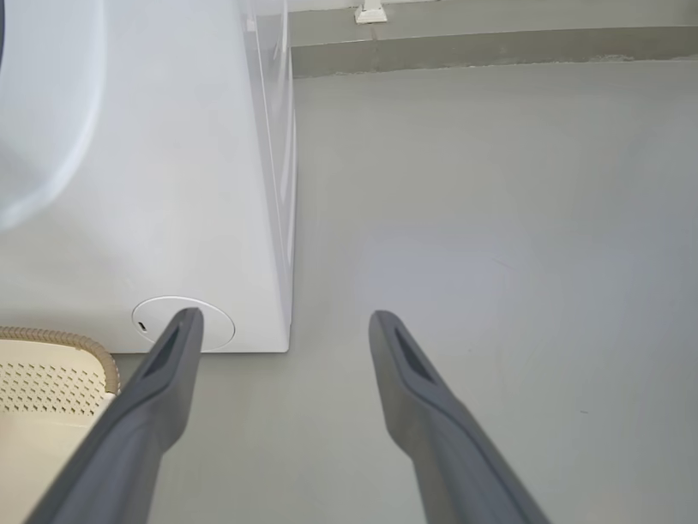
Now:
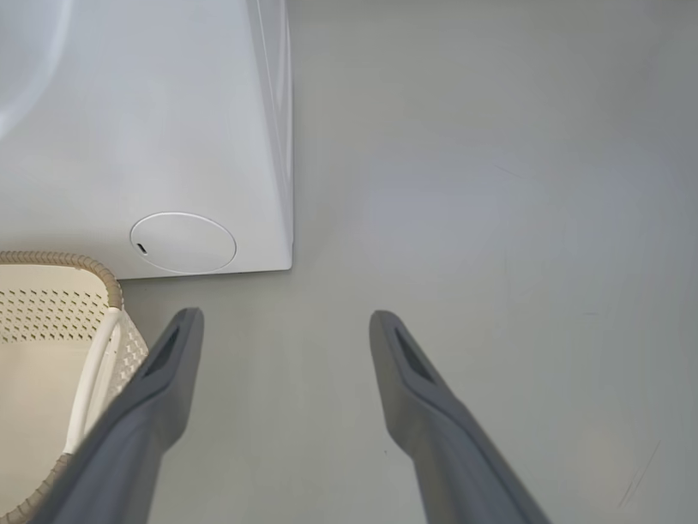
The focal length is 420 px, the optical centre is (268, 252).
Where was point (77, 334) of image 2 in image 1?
[70, 407]
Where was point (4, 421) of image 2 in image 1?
out of view
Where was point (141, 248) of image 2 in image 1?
[141, 326]
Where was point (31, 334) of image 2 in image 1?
[23, 406]
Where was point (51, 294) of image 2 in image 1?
[49, 369]
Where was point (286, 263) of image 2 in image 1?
[283, 346]
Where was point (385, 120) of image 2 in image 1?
[383, 207]
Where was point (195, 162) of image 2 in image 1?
[200, 253]
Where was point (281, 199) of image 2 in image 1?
[281, 288]
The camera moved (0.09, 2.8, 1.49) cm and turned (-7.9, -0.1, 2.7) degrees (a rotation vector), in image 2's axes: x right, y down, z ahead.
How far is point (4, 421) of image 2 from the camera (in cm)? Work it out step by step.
In image 1: out of view, so can't triangulate
Depth ≈ 45.0 cm
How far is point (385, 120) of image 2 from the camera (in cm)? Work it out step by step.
In image 1: (383, 207)
Lens distortion: small
Without the rotation = (383, 207) rotated by (7.9, 0.1, -2.7) degrees = (383, 142)
Parallax in y = 142 - 120 = 22 px
Pixels from centre = 142 - 252 = -110 px
Depth = (focal length · move down - pixels from centre · move ahead) / parallax = (420 · 2.8 - (-110) · 1.49) / 22 = (1176 - (-163.9)) / 22 = 1339.9 / 22 = 60.9 cm
